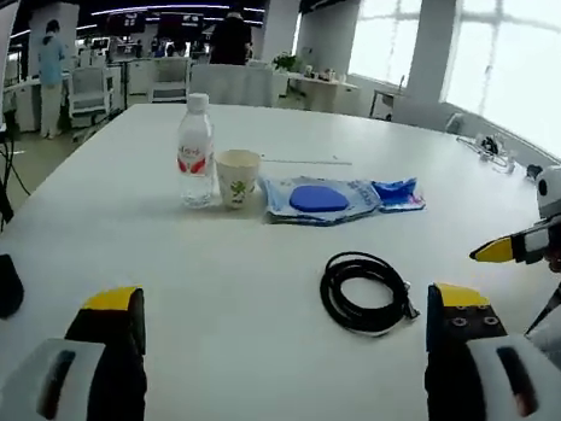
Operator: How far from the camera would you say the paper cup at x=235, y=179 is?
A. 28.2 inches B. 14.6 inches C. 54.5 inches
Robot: B.
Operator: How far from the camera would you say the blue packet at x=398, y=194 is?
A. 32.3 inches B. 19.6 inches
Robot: B.
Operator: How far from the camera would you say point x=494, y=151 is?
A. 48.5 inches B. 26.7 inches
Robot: A.
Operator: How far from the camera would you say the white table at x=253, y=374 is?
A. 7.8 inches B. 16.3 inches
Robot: A.
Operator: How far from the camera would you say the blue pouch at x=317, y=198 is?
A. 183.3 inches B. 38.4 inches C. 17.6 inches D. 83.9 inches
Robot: C.
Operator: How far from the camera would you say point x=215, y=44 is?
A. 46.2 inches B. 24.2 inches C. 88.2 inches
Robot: C.
